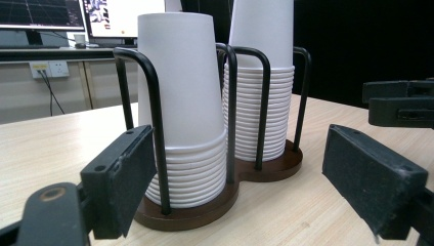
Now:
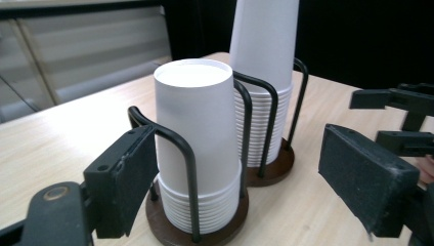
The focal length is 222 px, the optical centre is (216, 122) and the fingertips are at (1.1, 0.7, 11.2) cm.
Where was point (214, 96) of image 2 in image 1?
[187, 26]
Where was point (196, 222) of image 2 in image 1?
[164, 188]
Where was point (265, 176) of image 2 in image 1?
[263, 169]
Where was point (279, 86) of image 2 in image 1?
[277, 64]
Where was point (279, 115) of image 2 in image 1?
[279, 102]
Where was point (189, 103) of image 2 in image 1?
[162, 29]
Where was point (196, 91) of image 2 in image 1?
[168, 16]
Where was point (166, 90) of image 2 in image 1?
[143, 20]
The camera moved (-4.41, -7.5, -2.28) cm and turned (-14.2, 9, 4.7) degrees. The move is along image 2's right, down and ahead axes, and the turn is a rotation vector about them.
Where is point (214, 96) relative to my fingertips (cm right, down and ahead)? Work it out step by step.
Match in image 1: (187, 26)
Lens distortion: small
With the camera's turn undone = (187, 26) rotated by (14.2, -9, -4.7) degrees = (130, -50)
Shift in y = -50 - 96 = -146 px
Pixels from centre = -50 - 122 = -172 px
Depth = (focal length * move down - pixels from centre * move ahead) / shift = (222 * (-7.5) - (-172) * (-2.28)) / (-146) = (-1665 - 392.16) / (-146) = -2057.16 / (-146) = 14.1 cm
Right of the camera = (x - centre x) * depth / focal length = (214 - 216) * 14.1 / 222 = -0.1 cm
Down from the camera = (y - centre y) * depth / focal length = (96 - 122) * 14.1 / 222 = -1.7 cm
From the fingertips = (right, down, depth) - fingertips = (-0.1, -1.7, 14.1) - (1.1, 0.7, 11.2) = (-1.2, -2.4, 2.9) cm
If I closed now, would that point be between the fingertips? no
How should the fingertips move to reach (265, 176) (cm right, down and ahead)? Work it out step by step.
Match in image 1: (263, 169)
Lens distortion: small
With the camera's turn undone = (263, 169) rotated by (14.2, -9, -4.7) degrees = (228, 110)
Shift in y = 110 - 176 = -66 px
Pixels from centre = 110 - 122 = -12 px
Depth = (focal length * move down - pixels from centre * move ahead) / shift = (222 * (-7.5) - (-12) * (-2.28)) / (-66) = (-1665 - 27.36) / (-66) = -1692.36 / (-66) = 25.6 cm
Right of the camera = (x - centre x) * depth / focal length = (265 - 216) * 25.6 / 222 = 5.7 cm
Down from the camera = (y - centre y) * depth / focal length = (176 - 122) * 25.6 / 222 = 6.2 cm
From the fingertips = (right, down, depth) - fingertips = (5.7, 6.2, 25.6) - (1.1, 0.7, 11.2) = (4.6, 5.5, 14.4) cm
If I closed now, would that point be between the fingertips? no
